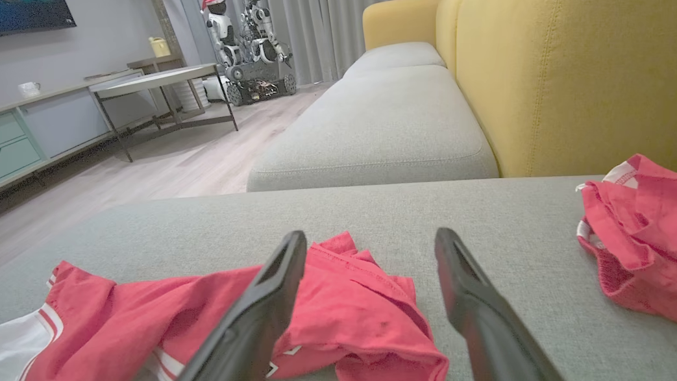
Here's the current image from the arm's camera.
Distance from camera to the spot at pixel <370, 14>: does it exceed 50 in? Yes
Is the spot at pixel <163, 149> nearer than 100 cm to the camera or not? No
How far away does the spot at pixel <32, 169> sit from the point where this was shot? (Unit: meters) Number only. 1.950
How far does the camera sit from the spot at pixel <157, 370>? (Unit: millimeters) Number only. 236
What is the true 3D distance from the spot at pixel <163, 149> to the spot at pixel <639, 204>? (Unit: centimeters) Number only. 261.2
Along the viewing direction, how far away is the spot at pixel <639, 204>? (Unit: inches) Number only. 9.5
